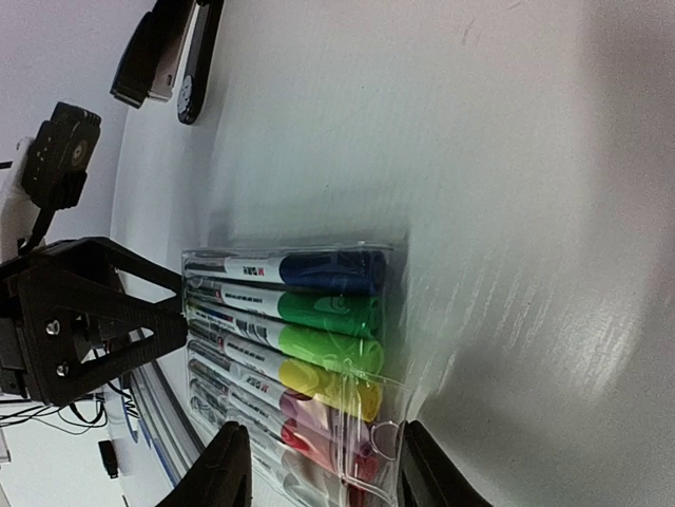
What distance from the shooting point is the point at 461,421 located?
87 millimetres

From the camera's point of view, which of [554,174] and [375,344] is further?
[375,344]

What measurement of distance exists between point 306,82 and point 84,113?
0.116 meters

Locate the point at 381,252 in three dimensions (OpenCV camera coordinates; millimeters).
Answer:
(14, 0, 102)

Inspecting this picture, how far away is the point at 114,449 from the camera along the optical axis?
1.983ft

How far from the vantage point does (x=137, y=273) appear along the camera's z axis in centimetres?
19.8

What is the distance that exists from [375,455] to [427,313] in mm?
44

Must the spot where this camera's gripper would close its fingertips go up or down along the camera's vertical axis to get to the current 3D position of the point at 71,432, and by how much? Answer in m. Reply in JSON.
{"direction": "down", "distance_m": 0.360}

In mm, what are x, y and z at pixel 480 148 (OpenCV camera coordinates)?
(39, -27, 85)

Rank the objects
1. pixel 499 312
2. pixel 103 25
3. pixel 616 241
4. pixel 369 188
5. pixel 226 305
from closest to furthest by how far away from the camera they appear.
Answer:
pixel 616 241 → pixel 499 312 → pixel 369 188 → pixel 226 305 → pixel 103 25

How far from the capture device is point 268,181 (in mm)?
158

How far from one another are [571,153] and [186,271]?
18.4 cm

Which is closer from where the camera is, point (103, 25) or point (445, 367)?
point (445, 367)

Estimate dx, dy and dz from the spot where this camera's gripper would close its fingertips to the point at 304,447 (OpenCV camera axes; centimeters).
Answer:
(-1.1, 1.4, 1.8)

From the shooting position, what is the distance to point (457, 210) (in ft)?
0.298

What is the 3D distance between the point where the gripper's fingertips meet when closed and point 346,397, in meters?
0.012

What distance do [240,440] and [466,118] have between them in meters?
0.104

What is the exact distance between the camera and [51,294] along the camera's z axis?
12.3 cm

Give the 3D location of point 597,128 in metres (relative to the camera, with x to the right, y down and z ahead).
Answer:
(0.060, -0.028, 0.063)

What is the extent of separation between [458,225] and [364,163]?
4.0cm

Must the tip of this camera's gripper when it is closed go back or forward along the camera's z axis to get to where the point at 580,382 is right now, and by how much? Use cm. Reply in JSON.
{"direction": "back", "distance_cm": 2.9}

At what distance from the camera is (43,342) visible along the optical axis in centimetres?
12.2

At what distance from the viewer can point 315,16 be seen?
5.37 inches

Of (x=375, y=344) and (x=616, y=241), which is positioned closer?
(x=616, y=241)

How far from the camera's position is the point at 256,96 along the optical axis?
6.68 inches

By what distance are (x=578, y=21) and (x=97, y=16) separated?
0.623m

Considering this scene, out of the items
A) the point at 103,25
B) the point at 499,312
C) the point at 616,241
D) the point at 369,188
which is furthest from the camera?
the point at 103,25
